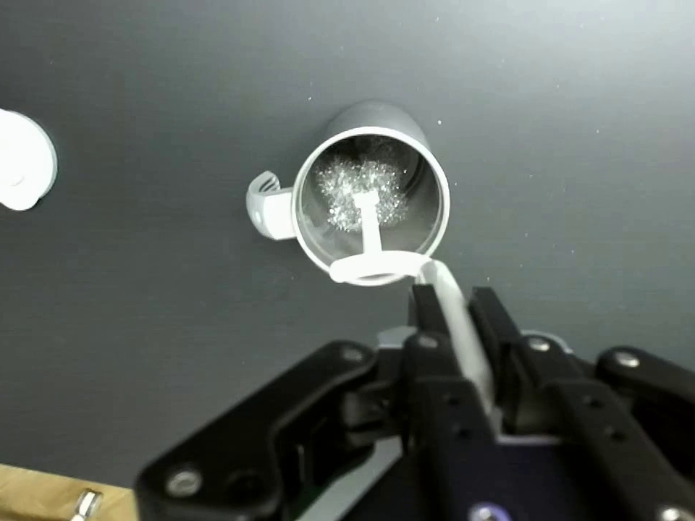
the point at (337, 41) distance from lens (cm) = 47.2
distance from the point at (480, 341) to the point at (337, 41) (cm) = 39.2
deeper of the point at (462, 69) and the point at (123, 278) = point at (123, 278)
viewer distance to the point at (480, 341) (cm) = 14.9
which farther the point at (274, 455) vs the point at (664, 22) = point at (664, 22)
